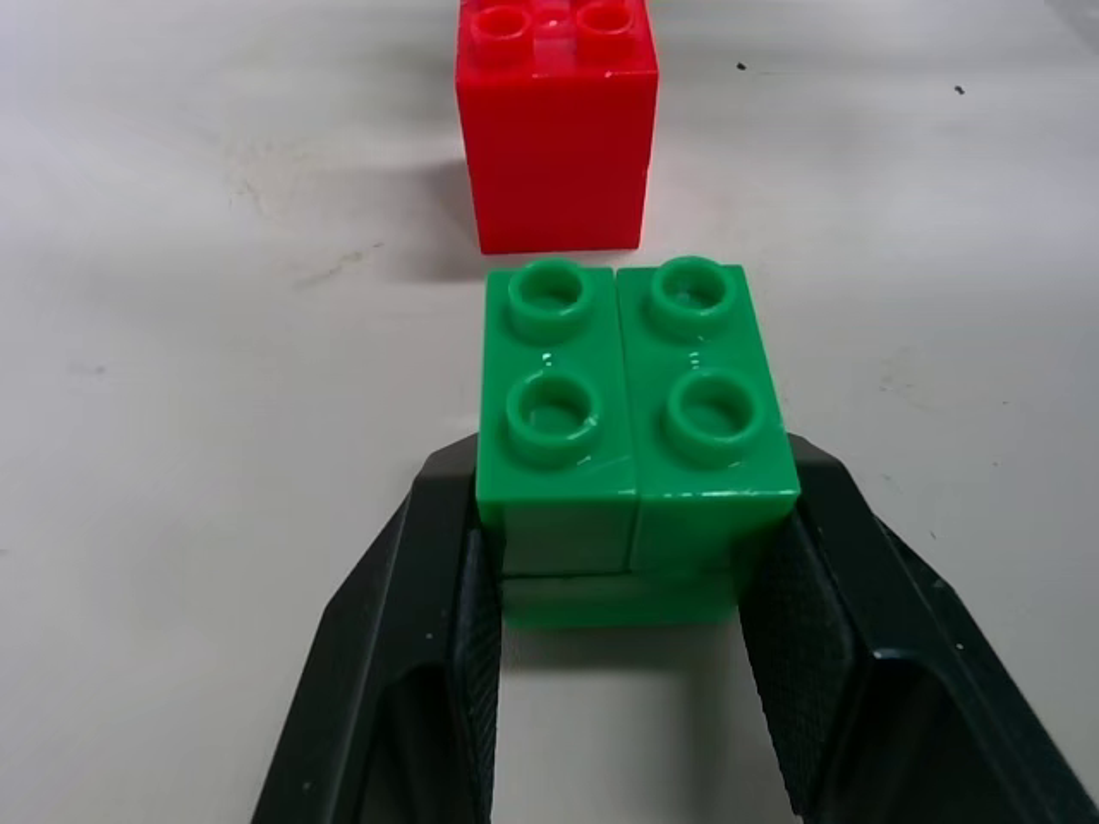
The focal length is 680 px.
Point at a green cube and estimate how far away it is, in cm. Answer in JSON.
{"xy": [555, 450], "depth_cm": 7.0}
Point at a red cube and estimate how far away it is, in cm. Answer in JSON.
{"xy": [555, 76], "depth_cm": 10.9}
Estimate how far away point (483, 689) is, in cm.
7.0
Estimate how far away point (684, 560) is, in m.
0.080
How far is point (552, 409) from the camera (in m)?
0.076
